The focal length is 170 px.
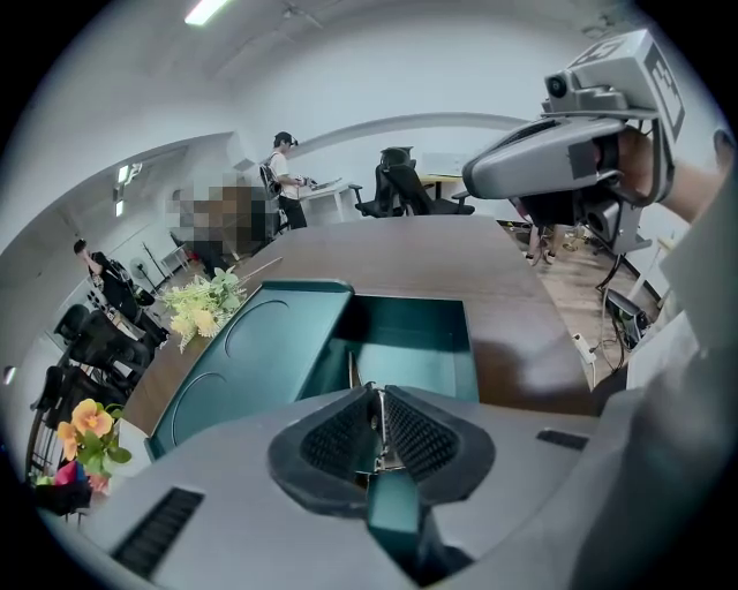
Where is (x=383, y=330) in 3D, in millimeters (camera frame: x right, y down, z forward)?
(14, 40, 213)

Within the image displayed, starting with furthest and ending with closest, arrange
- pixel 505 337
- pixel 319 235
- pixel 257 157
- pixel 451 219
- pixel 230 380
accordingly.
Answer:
pixel 257 157, pixel 319 235, pixel 451 219, pixel 505 337, pixel 230 380

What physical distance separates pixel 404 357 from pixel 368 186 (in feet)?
8.34

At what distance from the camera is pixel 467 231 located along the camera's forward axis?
0.41 metres

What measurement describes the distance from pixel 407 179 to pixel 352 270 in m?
1.20

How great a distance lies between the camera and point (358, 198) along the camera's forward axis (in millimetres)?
1892

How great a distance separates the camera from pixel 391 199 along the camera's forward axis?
1732mm

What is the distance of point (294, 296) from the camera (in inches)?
7.51

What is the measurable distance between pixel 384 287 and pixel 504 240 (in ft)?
1.08

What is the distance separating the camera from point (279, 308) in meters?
0.18

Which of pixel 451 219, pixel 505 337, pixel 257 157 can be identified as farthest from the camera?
pixel 257 157

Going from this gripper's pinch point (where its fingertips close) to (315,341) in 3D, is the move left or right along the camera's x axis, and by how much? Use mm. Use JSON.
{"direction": "left", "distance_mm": 56}

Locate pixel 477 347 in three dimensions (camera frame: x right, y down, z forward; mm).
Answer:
(123, 58, 180)

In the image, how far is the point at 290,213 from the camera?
1.82 metres

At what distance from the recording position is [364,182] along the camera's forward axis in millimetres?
2121

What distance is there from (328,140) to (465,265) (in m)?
2.60

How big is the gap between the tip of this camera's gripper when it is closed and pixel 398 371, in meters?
0.07

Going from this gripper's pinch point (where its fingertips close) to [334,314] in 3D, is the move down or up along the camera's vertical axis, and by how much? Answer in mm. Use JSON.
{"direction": "up", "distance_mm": 38}

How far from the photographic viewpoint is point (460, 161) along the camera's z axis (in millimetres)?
1383

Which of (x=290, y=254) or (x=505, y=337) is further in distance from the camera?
(x=290, y=254)

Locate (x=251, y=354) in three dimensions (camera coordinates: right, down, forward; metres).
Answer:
(-0.113, 0.053, 0.141)

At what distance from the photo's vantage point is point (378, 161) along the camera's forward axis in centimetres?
189.3

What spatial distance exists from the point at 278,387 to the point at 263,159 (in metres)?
3.25

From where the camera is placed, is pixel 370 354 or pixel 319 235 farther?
pixel 319 235

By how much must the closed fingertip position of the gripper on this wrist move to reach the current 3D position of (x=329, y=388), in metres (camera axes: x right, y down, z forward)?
(-0.048, 0.033, 0.041)

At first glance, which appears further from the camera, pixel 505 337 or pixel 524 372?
pixel 505 337

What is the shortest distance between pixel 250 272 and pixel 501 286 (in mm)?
603
